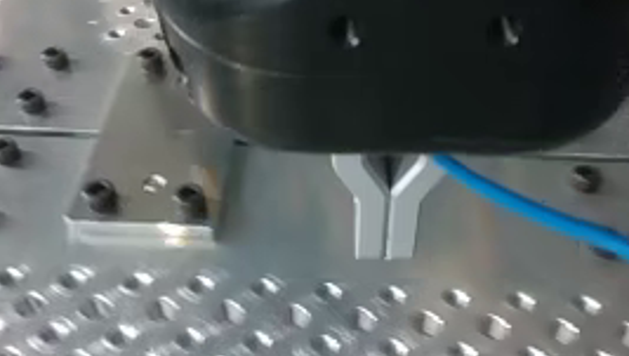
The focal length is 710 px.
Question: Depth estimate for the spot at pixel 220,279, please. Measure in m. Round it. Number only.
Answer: 0.23

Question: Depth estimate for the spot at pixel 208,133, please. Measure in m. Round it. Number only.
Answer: 0.27

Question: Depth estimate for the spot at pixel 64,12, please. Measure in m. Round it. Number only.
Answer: 0.34

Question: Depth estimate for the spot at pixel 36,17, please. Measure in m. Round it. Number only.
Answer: 0.34

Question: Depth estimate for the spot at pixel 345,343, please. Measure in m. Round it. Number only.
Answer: 0.21

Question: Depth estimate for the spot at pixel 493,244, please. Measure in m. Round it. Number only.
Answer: 0.24

